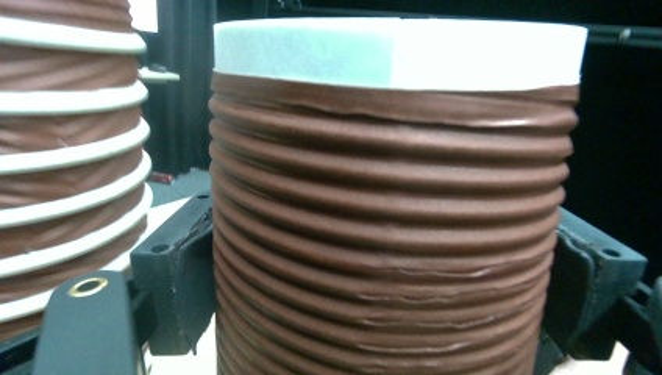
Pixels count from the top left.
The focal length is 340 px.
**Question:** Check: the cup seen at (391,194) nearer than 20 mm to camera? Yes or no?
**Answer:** no

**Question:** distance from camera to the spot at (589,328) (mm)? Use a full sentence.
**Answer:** Judging by eye, the spot at (589,328) is 71 mm from the camera.

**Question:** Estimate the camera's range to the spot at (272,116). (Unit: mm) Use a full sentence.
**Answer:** The camera sees the spot at (272,116) at a depth of 50 mm.

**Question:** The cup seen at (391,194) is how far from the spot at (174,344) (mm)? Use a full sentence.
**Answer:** The distance separating the spot at (174,344) and the cup seen at (391,194) is roughly 60 mm.

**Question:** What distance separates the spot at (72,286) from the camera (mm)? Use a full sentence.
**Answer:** Along the camera's viewing axis, the spot at (72,286) is 64 mm out.

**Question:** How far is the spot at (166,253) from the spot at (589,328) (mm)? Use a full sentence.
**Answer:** Going straight from the spot at (166,253) to the spot at (589,328) covers 89 mm.

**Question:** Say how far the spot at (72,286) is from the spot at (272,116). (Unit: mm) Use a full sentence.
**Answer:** The distance of the spot at (72,286) from the spot at (272,116) is about 52 mm.

